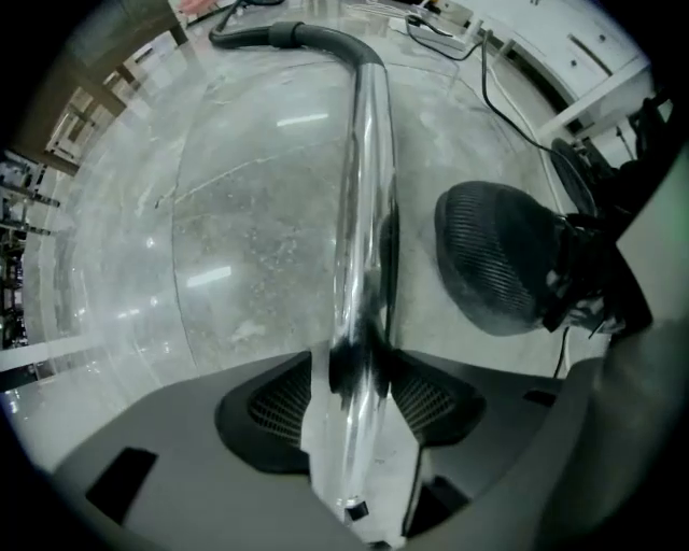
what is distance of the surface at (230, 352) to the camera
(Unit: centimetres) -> Around 9.5 cm.
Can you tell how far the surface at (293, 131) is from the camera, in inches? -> Around 4.4 in.
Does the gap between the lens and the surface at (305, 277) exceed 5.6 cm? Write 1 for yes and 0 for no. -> 1
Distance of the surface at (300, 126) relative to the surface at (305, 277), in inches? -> Around 5.2 in.
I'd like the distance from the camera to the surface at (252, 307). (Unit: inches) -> Around 3.9 in.
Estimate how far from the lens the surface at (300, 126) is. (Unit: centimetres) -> Around 11.0 cm.
